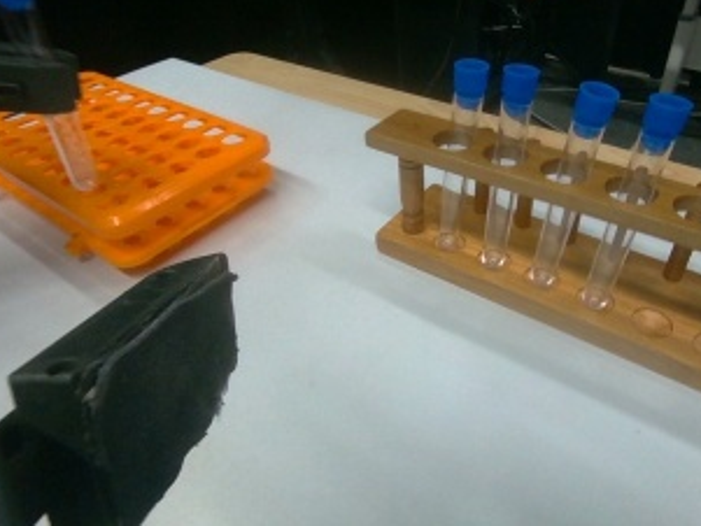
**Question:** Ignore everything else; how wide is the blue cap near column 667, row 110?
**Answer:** 1.4 cm

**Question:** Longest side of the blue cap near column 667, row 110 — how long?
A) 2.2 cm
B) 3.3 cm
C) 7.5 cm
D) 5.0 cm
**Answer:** A

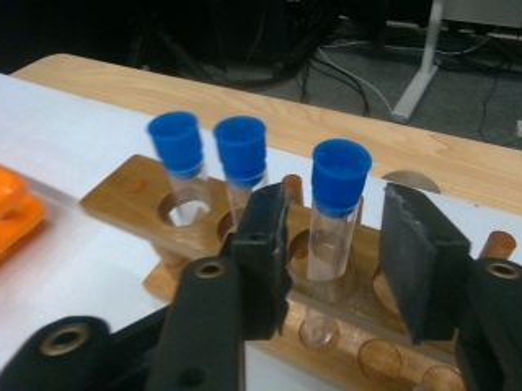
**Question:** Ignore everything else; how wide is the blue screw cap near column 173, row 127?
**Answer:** 1.4 cm

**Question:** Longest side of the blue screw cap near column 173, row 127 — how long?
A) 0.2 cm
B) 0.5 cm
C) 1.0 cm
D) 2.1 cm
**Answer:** D

